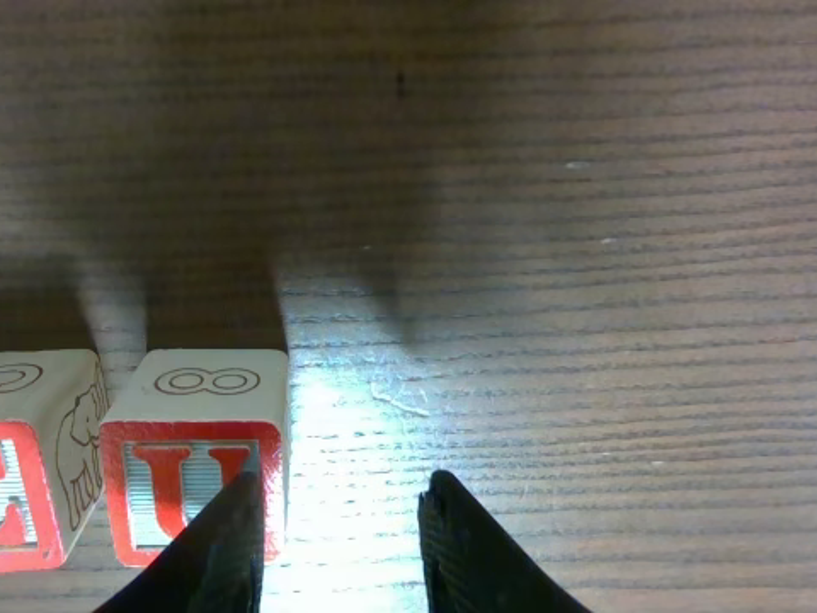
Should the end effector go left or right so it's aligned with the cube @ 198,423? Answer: left
